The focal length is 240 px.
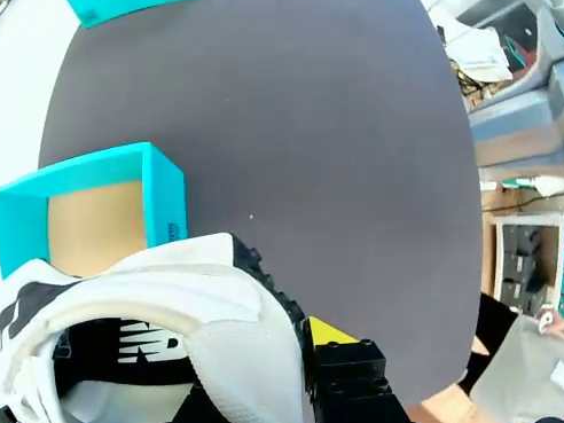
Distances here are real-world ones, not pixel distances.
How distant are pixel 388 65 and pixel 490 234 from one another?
1775 mm

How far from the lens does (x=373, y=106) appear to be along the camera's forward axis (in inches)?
15.78

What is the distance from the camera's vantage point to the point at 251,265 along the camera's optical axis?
127 millimetres

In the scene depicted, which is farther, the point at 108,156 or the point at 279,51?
the point at 279,51

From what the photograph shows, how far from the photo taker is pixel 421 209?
41.0 cm

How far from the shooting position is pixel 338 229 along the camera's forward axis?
0.379m

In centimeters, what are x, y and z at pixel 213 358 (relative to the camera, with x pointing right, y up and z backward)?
(-2.1, -4.4, -6.2)

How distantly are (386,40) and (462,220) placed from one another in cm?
44.7

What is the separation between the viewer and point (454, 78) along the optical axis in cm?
45.5

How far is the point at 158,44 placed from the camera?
0.337 metres

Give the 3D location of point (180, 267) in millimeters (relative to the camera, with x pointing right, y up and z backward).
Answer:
(-43, -23, -94)

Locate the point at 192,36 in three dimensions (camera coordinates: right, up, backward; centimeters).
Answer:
(-17.3, 33.4, -34.8)

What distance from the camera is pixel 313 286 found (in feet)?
1.207

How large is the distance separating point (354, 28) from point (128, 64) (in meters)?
0.469

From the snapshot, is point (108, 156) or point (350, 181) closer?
point (108, 156)

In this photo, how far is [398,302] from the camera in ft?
1.296

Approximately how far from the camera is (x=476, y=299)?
439mm

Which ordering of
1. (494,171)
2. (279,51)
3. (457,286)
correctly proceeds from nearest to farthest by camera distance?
(279,51) → (457,286) → (494,171)

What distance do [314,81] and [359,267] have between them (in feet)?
1.086

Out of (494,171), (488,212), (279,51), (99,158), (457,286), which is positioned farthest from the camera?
(488,212)

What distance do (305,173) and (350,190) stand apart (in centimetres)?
8.0

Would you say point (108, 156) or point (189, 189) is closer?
point (108, 156)

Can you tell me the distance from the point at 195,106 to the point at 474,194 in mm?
613
